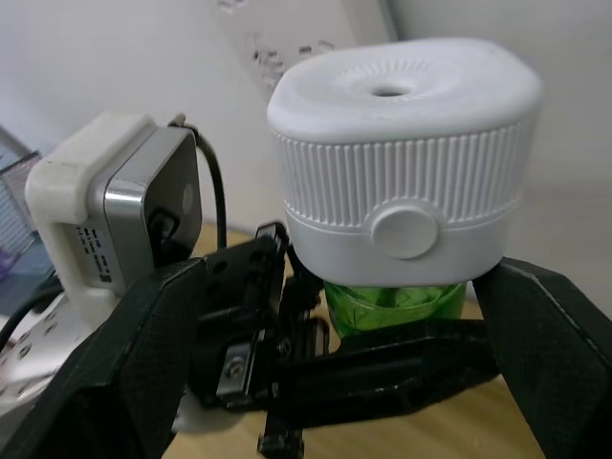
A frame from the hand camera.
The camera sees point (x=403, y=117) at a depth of 65 mm.
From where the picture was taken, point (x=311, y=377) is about 109 mm away.
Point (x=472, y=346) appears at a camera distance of 95 mm.
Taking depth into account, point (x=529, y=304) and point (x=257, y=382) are 72 mm apart.
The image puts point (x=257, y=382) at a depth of 105 mm.
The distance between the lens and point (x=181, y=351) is 78 mm.
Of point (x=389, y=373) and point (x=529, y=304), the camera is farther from point (x=389, y=373).
